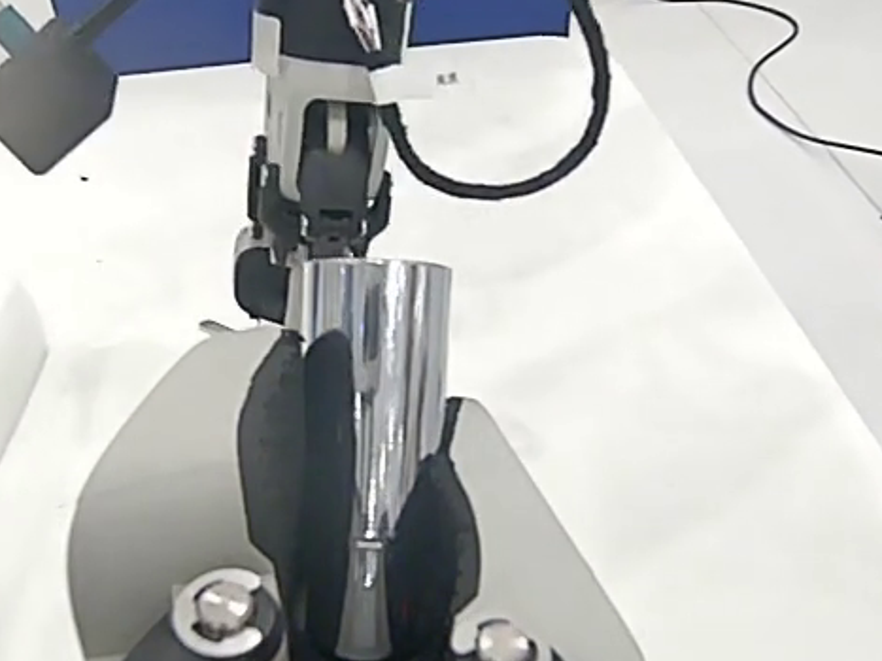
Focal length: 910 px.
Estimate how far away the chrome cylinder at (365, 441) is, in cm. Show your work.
True size ≈ 5.0 cm
Endpoints: (358, 660), (372, 259)
Size in pixels = sqrt((372 - 358)^2 + (660 - 259)^2) = 401 px
Depth = focal length * true size / size in pixels = 910 * 5.0 / 401 = 11.3 cm
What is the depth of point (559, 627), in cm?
9.6
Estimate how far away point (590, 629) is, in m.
0.096
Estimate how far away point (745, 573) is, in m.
0.324
